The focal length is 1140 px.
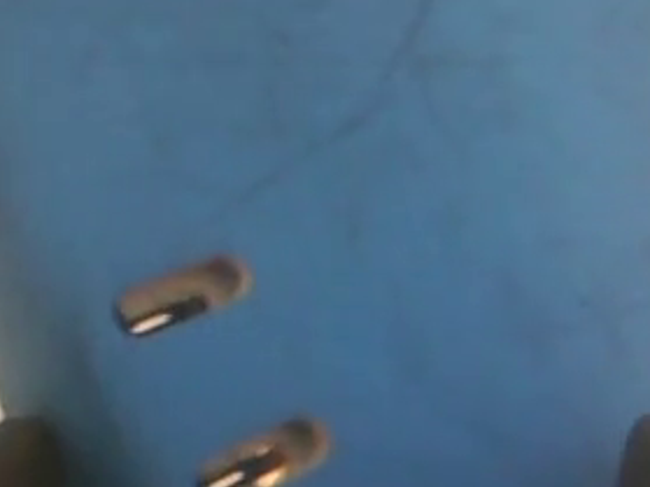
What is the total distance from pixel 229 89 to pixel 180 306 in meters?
0.025

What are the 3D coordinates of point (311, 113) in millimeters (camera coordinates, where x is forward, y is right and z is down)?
(132, -2, -15)

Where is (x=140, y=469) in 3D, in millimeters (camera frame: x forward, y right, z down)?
(114, -18, 22)

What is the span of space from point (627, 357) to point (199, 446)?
57mm

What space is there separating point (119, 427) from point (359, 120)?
4.6cm

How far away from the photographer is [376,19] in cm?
14.0

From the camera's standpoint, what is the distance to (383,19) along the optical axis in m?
0.140

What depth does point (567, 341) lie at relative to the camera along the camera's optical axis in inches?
5.45

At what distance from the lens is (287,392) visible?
0.120m

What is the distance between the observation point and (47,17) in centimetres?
12.2

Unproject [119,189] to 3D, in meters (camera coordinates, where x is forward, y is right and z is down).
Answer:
(0.120, -0.021, -0.006)

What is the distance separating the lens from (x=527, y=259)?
139 mm

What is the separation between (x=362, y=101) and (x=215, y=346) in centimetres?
3.6

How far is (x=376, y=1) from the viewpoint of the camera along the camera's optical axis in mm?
140

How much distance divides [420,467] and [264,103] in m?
0.044

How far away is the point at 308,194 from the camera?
0.128 m

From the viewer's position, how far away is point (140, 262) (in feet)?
0.388
